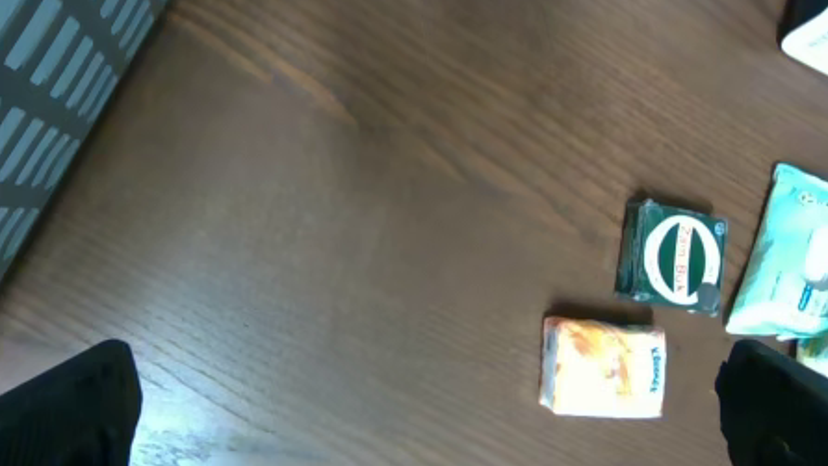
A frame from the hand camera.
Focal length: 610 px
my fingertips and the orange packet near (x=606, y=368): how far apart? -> I'd put it at 293 millimeters.
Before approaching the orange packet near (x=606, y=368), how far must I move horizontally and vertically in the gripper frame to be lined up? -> It's 108 millimeters to the right and 192 millimeters down in the gripper's frame.
